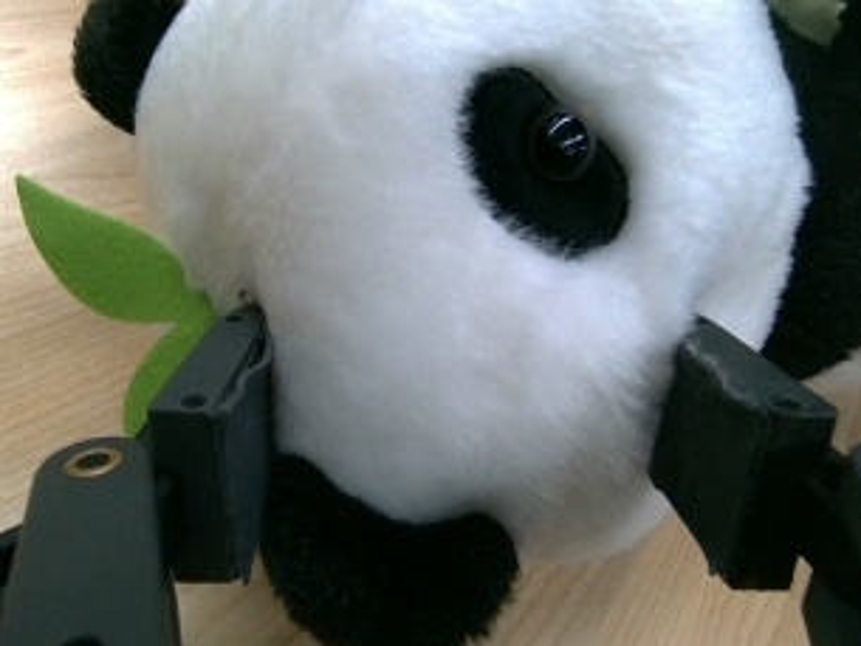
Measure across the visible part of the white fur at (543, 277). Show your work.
True size ≈ 9.2 cm
Edge pixels: (190, 277), (783, 277)
Size in pixels = 783 - 190 = 593 px
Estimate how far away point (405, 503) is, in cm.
8.0
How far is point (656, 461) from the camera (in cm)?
8.2
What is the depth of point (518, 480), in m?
0.08
